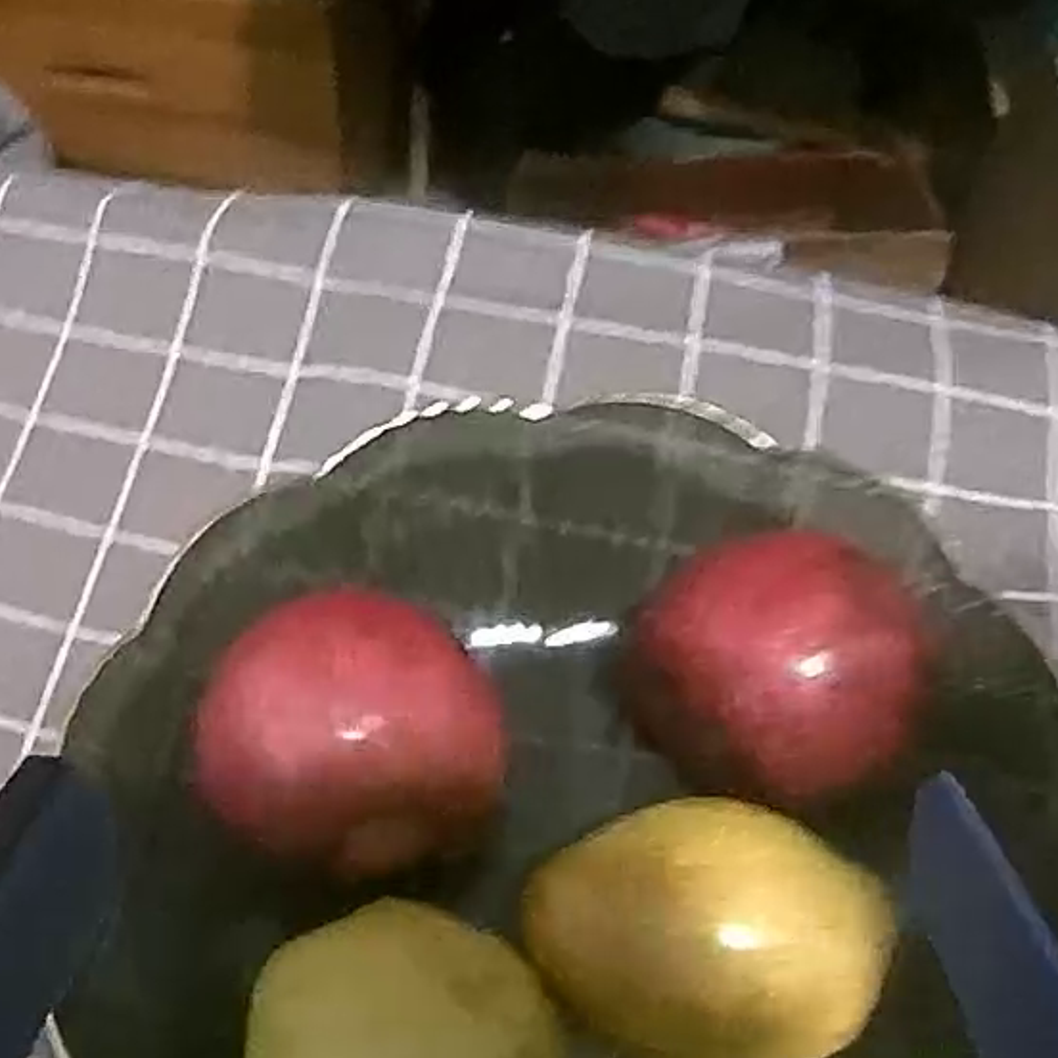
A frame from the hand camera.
Operator: Nudging the bright red apple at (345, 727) so it sits further from the image's vertical centre line means moving it which way, right or left? Answer in JSON.
Robot: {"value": "left"}
Operator: Does the left side of the frame lie nearer to the bright red apple than the right side does? Answer in JSON.
Robot: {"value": "yes"}
